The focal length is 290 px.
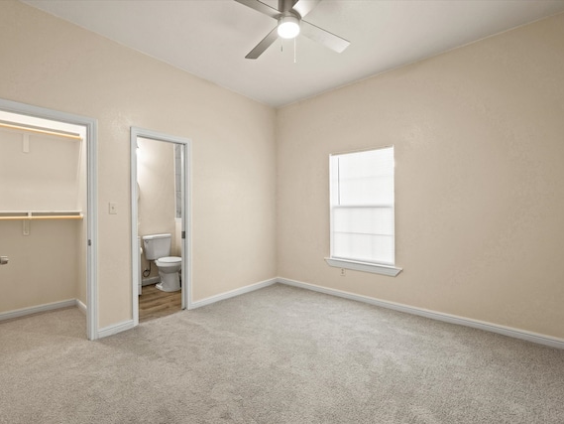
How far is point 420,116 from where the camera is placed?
3.44 meters

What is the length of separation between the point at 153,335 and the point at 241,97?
11.0ft

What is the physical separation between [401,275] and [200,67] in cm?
350

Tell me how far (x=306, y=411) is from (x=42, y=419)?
5.35 ft

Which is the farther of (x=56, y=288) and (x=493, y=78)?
(x=56, y=288)

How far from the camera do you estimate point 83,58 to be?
270 centimetres

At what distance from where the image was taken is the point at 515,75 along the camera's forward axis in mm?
2882

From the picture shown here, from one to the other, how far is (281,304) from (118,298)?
193 cm

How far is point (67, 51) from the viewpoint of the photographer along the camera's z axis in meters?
2.59

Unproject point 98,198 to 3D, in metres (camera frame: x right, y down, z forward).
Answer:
(-1.81, -0.14, 2.81)

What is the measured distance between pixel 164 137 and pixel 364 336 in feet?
10.1

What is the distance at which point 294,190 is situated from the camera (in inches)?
185

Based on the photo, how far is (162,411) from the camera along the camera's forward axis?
1818 mm

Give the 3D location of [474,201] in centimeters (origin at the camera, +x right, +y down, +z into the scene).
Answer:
(197, -11, 311)

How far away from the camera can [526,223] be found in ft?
9.35

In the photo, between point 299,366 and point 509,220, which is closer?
point 299,366

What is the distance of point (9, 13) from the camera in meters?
2.27

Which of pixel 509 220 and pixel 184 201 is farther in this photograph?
pixel 184 201

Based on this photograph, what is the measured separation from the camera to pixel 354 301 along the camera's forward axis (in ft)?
13.1

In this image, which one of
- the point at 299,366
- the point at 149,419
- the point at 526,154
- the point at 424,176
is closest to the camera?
the point at 149,419

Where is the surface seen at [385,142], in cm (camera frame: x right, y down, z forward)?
(128, -87, 372)

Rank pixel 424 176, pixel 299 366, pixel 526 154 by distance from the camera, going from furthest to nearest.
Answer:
pixel 424 176 → pixel 526 154 → pixel 299 366

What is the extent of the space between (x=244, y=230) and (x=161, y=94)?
213 centimetres
